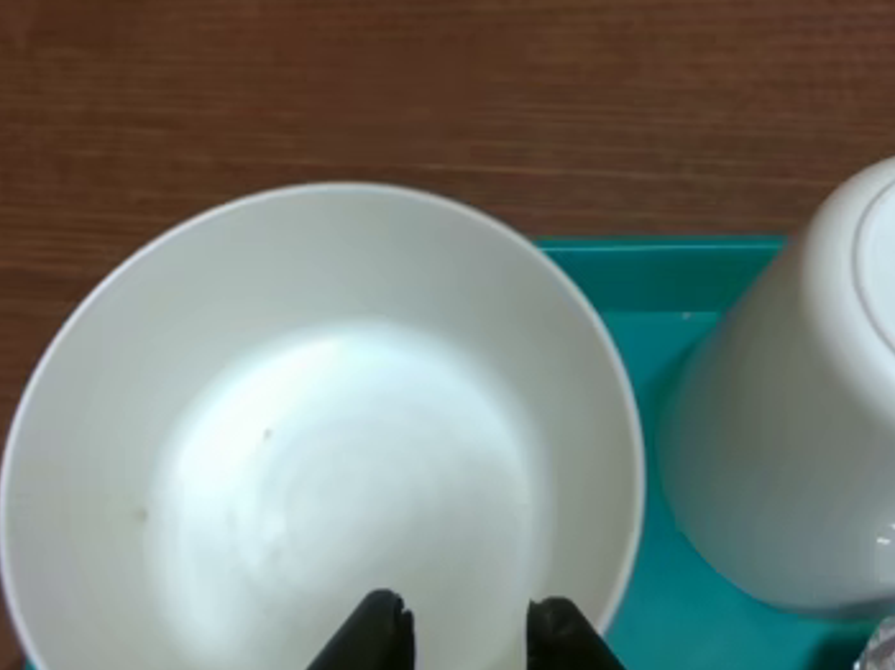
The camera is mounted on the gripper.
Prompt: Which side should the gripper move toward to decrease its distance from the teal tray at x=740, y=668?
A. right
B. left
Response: A

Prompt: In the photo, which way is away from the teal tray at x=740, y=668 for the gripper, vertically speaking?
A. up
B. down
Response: A

